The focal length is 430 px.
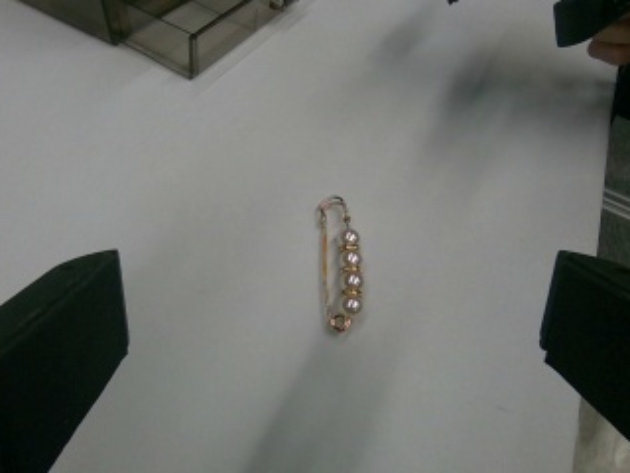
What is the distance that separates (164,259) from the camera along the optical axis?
207mm

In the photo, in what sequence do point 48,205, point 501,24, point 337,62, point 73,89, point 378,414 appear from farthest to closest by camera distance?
point 501,24 → point 337,62 → point 73,89 → point 48,205 → point 378,414

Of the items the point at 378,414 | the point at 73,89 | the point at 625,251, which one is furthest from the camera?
the point at 625,251

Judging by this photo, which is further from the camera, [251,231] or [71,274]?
[251,231]

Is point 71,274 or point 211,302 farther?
point 211,302

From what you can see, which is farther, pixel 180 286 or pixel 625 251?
pixel 625 251

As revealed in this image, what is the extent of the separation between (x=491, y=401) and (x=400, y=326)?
0.05m

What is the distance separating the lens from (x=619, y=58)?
291 millimetres

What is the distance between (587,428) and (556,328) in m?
0.15

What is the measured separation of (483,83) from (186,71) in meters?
0.22

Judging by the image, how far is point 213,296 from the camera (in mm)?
201

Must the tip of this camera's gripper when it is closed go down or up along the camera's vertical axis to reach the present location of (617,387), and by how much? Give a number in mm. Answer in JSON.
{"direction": "down", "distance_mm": 18}

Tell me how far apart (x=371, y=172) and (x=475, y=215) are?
0.07 m

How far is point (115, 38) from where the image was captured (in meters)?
0.29

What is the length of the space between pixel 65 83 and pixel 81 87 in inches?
0.41

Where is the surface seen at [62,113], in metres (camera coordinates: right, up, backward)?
(-0.153, 0.074, -0.250)

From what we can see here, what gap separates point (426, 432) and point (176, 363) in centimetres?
11.0

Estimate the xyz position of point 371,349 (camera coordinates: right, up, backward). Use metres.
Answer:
(0.026, -0.052, -0.199)

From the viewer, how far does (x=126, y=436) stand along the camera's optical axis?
16.2cm

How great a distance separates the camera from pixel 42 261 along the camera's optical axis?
19.6 centimetres

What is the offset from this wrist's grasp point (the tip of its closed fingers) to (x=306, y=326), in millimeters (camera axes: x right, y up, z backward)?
(-9, -34, -86)

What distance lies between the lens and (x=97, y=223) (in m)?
0.21

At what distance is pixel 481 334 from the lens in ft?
0.70

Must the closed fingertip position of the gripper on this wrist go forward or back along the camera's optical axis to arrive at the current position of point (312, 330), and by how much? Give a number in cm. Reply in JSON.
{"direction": "forward", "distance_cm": 8.5}

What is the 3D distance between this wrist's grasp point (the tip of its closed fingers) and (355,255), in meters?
0.10

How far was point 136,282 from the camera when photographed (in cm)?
19.8

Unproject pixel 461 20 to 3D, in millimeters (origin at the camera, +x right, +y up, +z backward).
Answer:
(131, 193, -386)
